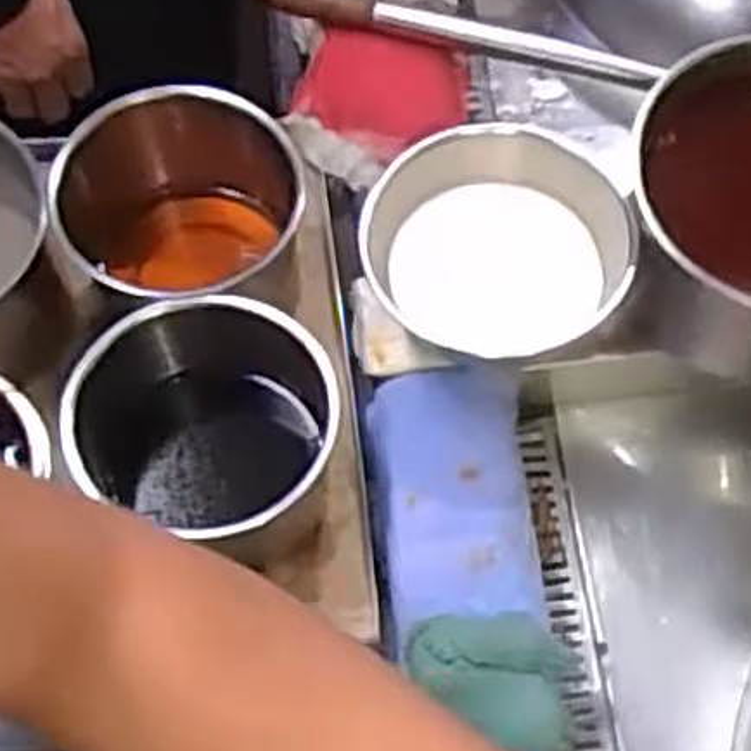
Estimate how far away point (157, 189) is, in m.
0.73
